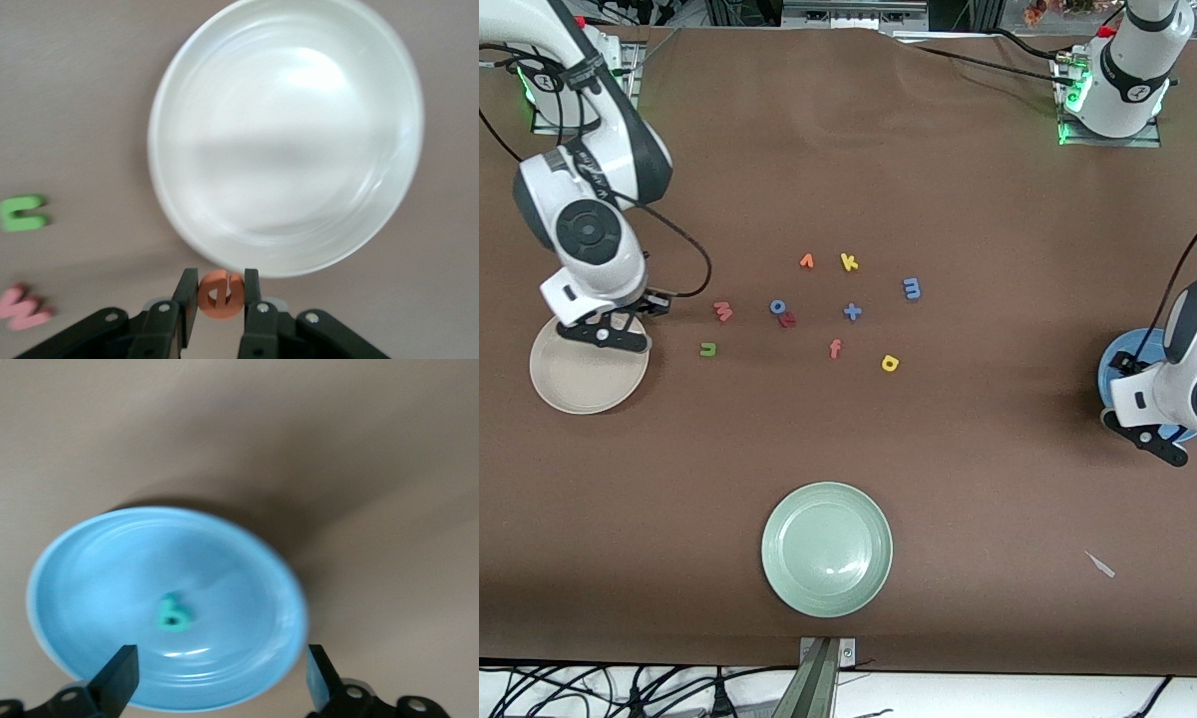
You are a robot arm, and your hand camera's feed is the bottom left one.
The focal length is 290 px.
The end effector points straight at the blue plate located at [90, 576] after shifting 100 millimetres left and 33 millimetres up.
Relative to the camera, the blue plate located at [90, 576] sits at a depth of 209 millimetres.
